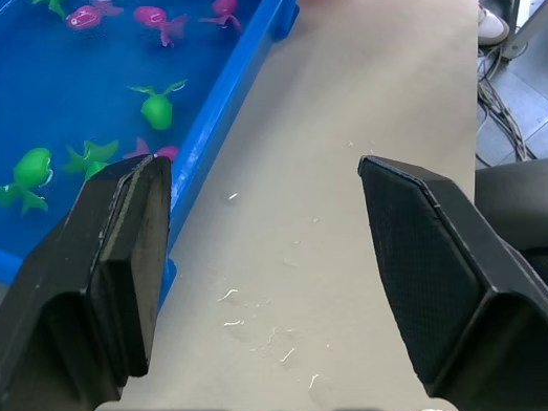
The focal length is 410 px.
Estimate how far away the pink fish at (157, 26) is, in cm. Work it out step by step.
Physical size ≈ 3.3 cm
Endpoints: (136, 20), (183, 33)
Size in the image = √((183 − 136)² + (33 − 20)²) = 49 px
Depth = focal length × physical size / size in the image = 410 × 3.3 / 49 = 27.6 cm
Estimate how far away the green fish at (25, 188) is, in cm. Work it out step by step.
Physical size ≈ 2.3 cm
Endpoints: (13, 175), (44, 210)
Size in the image = √((44 − 13)² + (210 − 175)²) = 47 px
Depth = focal length × physical size / size in the image = 410 × 2.3 / 47 = 20.1 cm
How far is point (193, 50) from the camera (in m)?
0.27
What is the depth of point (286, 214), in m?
0.25
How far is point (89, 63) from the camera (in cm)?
26.2
